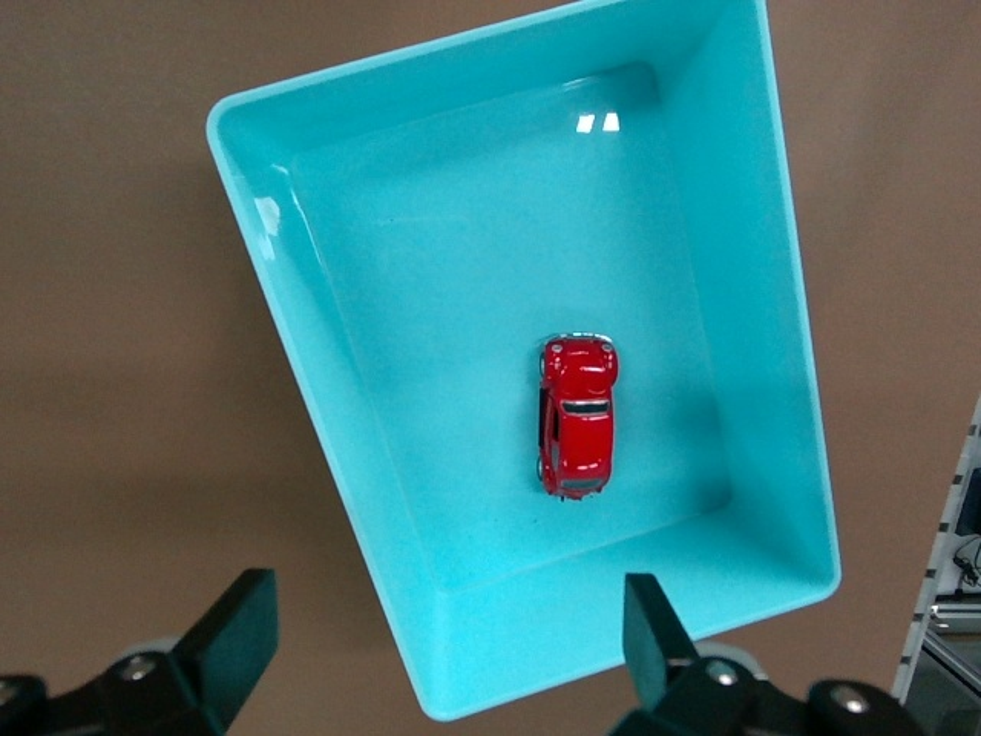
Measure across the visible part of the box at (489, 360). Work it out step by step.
Physical size ≈ 23.6 cm
Edges: (312, 418), (799, 260)
Size in the image = sqrt((799 - 312)^2 + (418 - 260)^2) = 512 px
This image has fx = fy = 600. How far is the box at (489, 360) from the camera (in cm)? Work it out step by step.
Distance from the camera = focal length * physical size / size in the image = 600 * 23.6 / 512 = 27.7 cm
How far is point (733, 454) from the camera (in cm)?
39.6
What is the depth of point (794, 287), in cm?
27.8
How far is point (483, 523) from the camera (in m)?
0.400
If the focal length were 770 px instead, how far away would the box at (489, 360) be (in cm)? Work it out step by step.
Distance from the camera = focal length * physical size / size in the image = 770 * 23.6 / 512 = 35.5 cm
